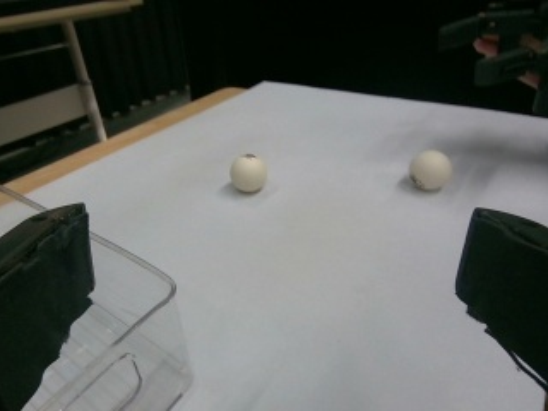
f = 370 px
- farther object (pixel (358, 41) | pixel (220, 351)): pixel (358, 41)
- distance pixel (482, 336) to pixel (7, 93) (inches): 78
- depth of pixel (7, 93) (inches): 62
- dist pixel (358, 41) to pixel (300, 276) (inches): 40
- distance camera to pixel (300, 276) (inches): 12
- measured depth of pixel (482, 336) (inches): 10
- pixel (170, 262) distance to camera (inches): 12
